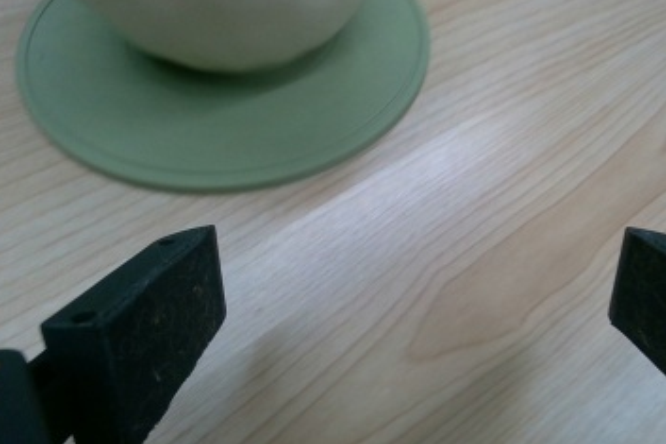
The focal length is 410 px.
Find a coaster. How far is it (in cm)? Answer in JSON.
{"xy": [229, 116], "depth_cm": 14.5}
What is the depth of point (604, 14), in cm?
19.5
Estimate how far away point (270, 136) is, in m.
0.142
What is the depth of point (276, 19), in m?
0.117
